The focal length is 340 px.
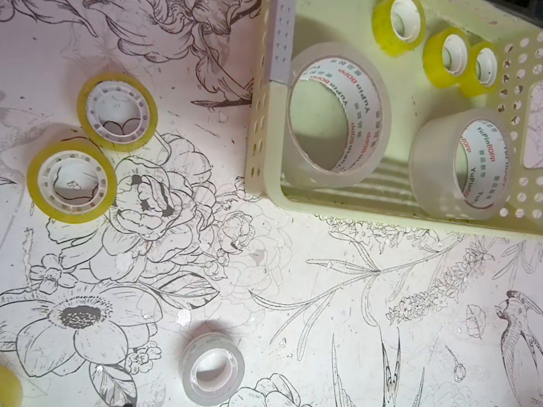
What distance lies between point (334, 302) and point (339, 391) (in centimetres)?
8.3

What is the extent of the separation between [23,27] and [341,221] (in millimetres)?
253

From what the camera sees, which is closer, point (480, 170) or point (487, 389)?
point (480, 170)

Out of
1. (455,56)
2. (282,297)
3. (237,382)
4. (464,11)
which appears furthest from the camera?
(455,56)

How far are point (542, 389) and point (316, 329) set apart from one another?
0.385 m

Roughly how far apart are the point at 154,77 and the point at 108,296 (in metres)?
0.146

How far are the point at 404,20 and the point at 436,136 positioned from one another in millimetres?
105

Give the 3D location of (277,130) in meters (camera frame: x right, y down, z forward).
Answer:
(0.004, -0.037, 0.197)

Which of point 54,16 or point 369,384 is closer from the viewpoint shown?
point 54,16

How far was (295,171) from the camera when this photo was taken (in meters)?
0.255

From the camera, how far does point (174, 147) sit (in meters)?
0.259

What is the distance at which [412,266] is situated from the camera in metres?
0.342

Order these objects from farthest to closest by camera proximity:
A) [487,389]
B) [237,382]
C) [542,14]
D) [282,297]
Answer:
1. [487,389]
2. [282,297]
3. [237,382]
4. [542,14]

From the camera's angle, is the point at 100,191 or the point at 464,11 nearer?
the point at 100,191

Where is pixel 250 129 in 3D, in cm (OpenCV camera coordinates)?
(-1.5, -5.1, 26.8)

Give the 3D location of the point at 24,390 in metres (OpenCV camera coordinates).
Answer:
(-0.157, 0.114, 0.227)

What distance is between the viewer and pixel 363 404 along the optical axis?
322 millimetres

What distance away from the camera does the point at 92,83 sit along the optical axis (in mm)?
227

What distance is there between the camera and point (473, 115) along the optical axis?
0.304 m

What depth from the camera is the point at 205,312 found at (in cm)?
26.8

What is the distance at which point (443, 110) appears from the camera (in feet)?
1.145

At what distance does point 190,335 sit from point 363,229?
174 millimetres

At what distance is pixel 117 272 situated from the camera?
24.6 cm
